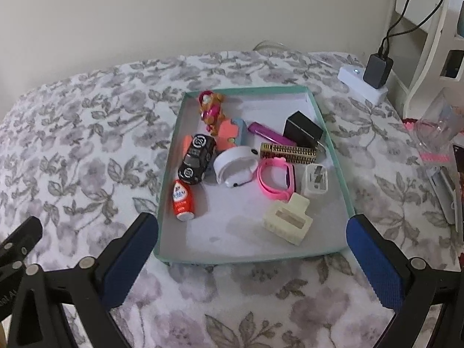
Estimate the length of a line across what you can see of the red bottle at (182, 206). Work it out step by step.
Real size ≈ 5.2 cm
Edges: (181, 180), (184, 221)
Apparent size = √((184 − 181)² + (221 − 180)²) = 41 px
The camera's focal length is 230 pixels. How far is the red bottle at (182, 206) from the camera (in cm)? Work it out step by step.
Depth = focal length × real size ÷ apparent size = 230 × 5.2 ÷ 41 = 29.2 cm
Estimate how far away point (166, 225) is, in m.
0.266
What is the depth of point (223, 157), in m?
0.283
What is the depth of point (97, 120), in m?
0.412
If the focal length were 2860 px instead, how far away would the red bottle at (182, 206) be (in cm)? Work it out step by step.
Depth = focal length × real size ÷ apparent size = 2860 × 5.2 ÷ 41 = 362.7 cm
